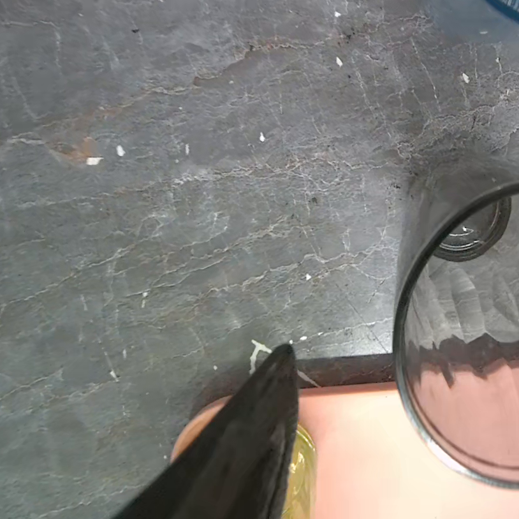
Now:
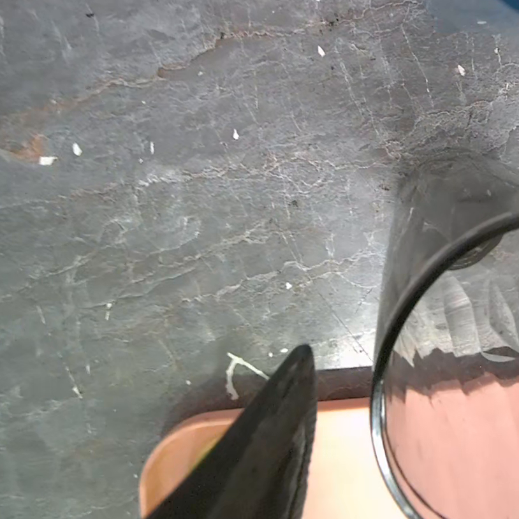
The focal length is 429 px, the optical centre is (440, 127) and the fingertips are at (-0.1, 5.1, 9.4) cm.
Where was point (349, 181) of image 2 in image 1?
[364, 179]
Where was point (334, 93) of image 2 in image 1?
[350, 99]
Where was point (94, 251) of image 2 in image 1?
[133, 244]
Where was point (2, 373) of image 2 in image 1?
[47, 357]
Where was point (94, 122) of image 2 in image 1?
[136, 126]
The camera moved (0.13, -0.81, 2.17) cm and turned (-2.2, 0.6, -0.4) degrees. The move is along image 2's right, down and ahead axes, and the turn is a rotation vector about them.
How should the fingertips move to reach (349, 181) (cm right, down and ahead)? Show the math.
Match in image 1: (364, 179)
Lens distortion: small
Corrected for the turn = (364, 179) rotated by (2.2, -0.6, 0.4) degrees = (359, 162)
Shift in y = 162 - 181 = -19 px
Pixels from centre = 162 - 127 = 35 px
Depth = (focal length * move down - pixels from centre * move ahead) / shift = (429 * (-0.81) - 35 * 2.17) / (-19) = (-347.49 - 75.95) / (-19) = -423.44 / (-19) = 22.3 cm
Right of the camera ≈ -4.7 cm
Down from the camera ≈ 2.6 cm
Offset = (right, down, depth) - fingertips = (-4.7, 2.6, 22.3) - (-0.1, 5.1, 9.4) = (-4.6, -2.5, 12.9) cm
Is that point where the fingertips would close? no
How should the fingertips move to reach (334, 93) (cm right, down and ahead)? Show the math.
Match in image 1: (350, 99)
Lens distortion: small, but non-square pixels can throw off triangulation
Estimated depth ≈ 22.0 cm
Right of the camera = (x - centre x) * depth / focal length = (334 - 440) * 22.0 / 429 = -5.4 cm
Down from the camera = (y - centre y) * depth / focal length = (93 - 127) * 22.0 / 429 = -1.7 cm
Offset = (right, down, depth) - fingertips = (-5.4, -1.7, 22.0) - (-0.1, 5.1, 9.4) = (-5.3, -6.8, 12.6) cm
Is that point where the fingertips would close? no
